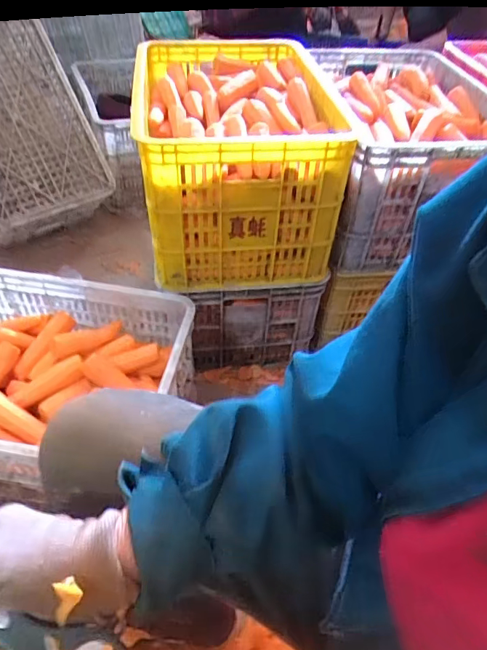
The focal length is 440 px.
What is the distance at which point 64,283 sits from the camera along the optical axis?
2.911 ft

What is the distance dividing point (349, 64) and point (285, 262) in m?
0.55

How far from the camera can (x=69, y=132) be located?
1.51 meters

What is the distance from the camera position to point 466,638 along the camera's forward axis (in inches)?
8.40

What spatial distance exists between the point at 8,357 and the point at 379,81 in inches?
38.37

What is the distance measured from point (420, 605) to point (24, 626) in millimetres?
226

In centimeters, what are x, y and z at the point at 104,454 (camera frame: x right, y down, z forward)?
(-12.0, 11.1, 38.3)

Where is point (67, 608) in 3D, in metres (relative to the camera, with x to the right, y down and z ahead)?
(-0.102, 0.165, 0.258)

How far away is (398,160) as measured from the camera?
2.427 ft

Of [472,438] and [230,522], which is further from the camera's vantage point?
[230,522]

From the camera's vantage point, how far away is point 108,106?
224.3 cm

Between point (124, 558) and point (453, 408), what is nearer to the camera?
point (453, 408)

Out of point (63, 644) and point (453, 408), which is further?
point (63, 644)

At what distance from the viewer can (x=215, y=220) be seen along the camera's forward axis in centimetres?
76.8

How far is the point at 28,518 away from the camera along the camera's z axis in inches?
11.26

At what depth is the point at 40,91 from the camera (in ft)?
5.20

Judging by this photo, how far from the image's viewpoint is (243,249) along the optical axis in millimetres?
820

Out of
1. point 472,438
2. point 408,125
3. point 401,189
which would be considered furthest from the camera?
point 408,125

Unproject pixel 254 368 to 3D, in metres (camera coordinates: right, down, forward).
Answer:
(0.027, 0.104, 1.049)

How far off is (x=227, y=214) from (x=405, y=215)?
0.34 m

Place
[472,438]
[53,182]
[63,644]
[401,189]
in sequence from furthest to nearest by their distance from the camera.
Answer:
1. [53,182]
2. [401,189]
3. [63,644]
4. [472,438]

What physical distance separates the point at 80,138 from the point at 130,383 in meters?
1.08

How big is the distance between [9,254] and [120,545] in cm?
150.2
